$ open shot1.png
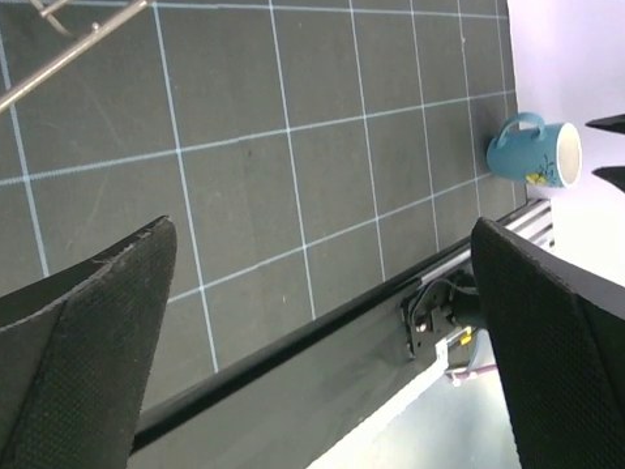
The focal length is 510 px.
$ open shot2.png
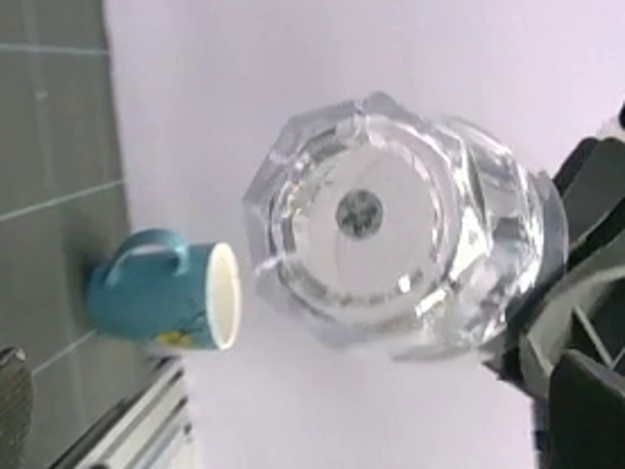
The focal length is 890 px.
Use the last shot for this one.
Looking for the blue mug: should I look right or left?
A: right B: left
B: left
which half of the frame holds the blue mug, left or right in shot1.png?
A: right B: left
A: right
